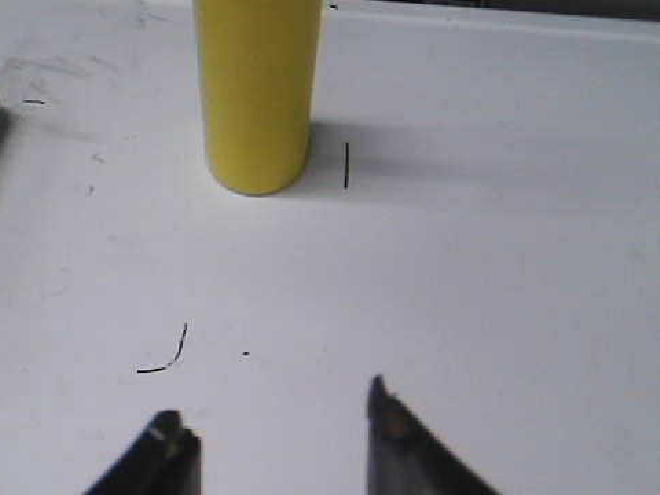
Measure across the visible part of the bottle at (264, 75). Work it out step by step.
Real span ≈ 5.8 cm
Opposite edges: (200, 75), (314, 75)
Span in the image = 314 - 200 = 114 px
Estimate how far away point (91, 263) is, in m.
0.383
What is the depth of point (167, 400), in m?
0.340
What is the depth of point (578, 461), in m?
0.329
